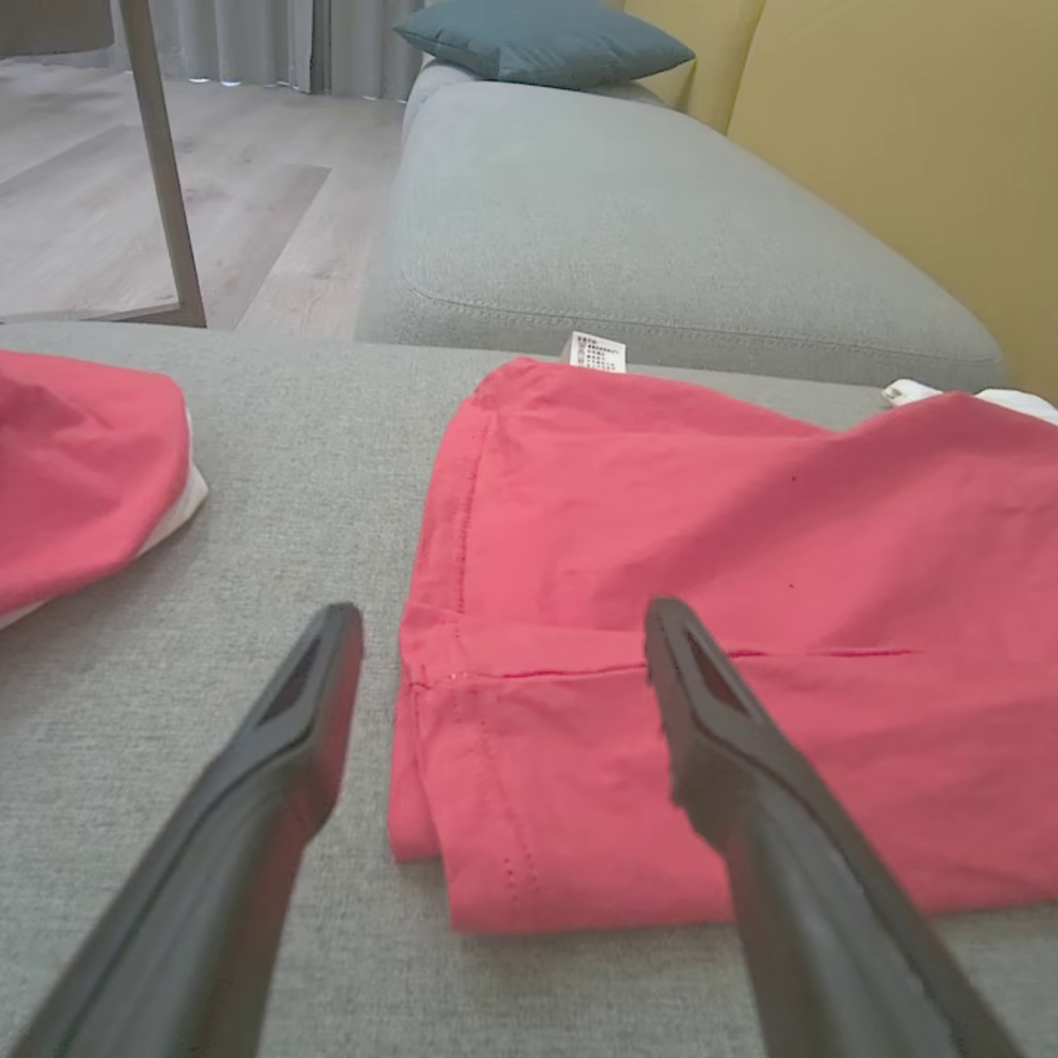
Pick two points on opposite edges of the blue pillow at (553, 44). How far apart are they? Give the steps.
Real size ≈ 57.3 cm
Edges: (415, 44), (682, 44)
Apparent size = 682 - 415 = 267 px
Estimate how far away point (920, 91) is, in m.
0.821
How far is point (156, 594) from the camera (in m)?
0.211
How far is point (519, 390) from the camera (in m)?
0.304
